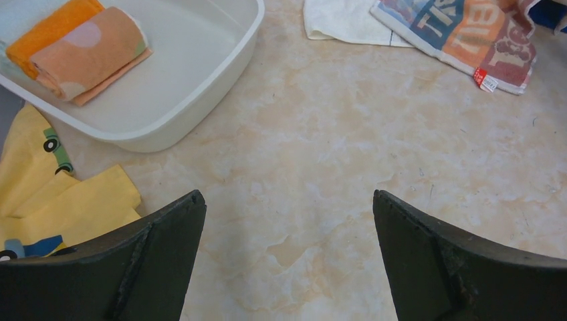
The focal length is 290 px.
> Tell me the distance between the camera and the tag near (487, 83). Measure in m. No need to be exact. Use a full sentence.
From where the picture was taken, the tag near (487, 83) is about 0.41 meters away.
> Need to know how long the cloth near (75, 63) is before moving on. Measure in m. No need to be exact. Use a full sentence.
Measured along its longest side, the cloth near (75, 63) is about 0.14 meters.
